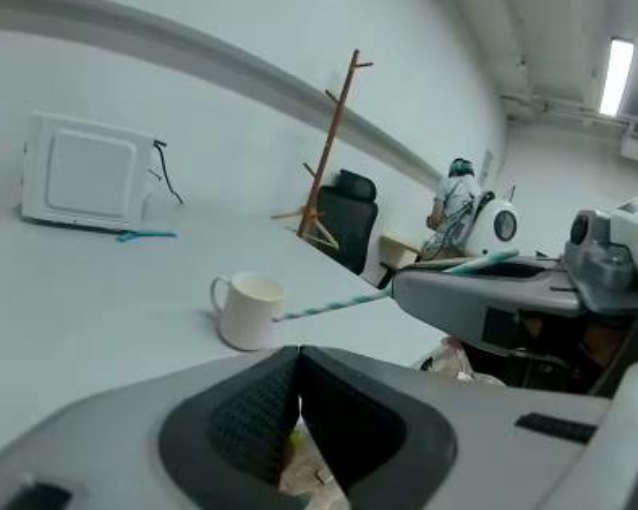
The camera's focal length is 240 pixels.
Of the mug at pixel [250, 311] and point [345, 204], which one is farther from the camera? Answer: Point [345, 204].
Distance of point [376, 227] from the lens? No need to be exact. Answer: ~2.0 m.
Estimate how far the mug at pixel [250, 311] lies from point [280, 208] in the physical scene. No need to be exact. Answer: ~1.2 m.
